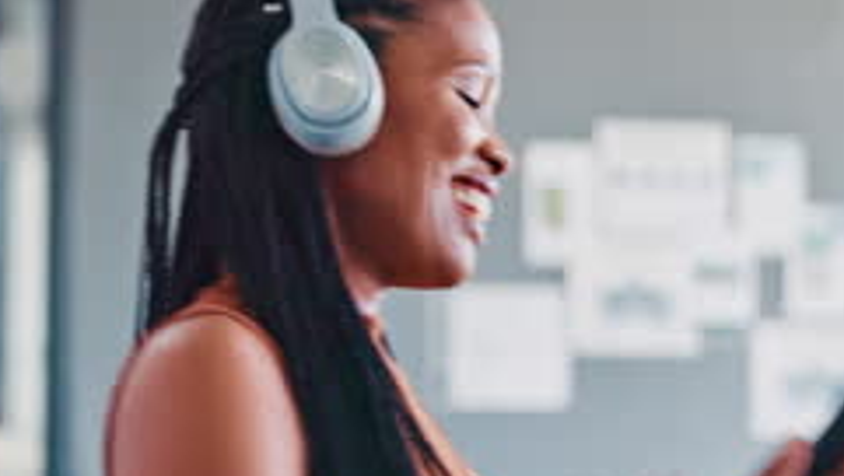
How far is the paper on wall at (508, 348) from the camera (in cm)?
411.3
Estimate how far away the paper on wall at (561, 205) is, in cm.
411.3
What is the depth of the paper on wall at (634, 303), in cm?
418.8
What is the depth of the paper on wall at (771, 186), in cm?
425.8
